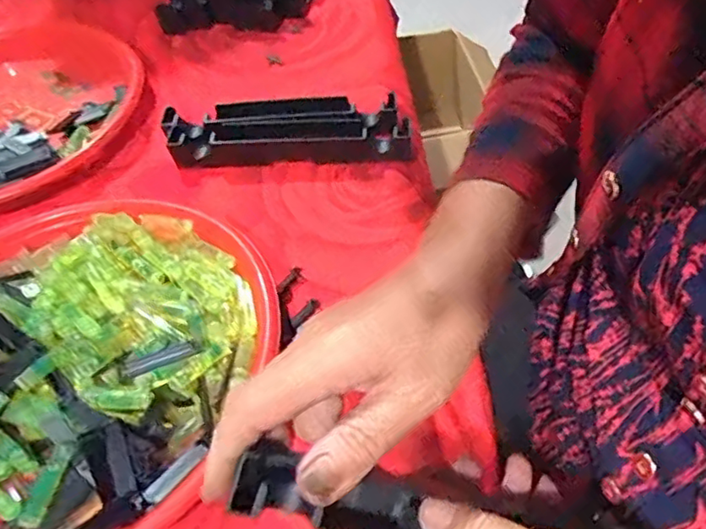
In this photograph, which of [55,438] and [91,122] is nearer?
[55,438]

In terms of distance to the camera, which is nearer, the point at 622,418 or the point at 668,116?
the point at 668,116

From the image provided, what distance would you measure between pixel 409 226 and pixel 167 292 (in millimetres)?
175

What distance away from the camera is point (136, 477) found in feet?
1.14

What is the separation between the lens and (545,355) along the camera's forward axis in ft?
1.32

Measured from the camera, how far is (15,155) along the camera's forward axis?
529 millimetres

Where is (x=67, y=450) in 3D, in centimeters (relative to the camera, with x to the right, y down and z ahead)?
(-15.2, 9.9, 36.3)

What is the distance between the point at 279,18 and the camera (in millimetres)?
653

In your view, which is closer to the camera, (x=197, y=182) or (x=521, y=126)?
(x=521, y=126)

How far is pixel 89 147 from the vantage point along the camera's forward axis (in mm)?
514

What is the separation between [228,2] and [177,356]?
399 mm

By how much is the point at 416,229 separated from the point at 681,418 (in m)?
0.24

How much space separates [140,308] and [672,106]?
0.33m

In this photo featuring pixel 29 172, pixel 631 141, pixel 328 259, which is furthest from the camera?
pixel 29 172

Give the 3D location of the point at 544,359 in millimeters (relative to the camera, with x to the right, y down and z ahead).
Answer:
(128, 63, 400)

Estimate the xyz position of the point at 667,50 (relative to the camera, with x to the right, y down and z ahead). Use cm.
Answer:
(10.8, -7.3, 19.2)

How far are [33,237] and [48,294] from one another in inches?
2.96

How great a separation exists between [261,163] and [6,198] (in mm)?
185

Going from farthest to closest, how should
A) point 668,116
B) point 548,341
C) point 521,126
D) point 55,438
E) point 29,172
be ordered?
point 29,172 > point 548,341 > point 55,438 > point 521,126 > point 668,116

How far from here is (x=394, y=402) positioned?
256 millimetres

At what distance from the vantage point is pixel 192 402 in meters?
0.36

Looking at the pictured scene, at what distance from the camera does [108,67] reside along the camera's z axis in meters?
0.64

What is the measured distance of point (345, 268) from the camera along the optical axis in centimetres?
43.9
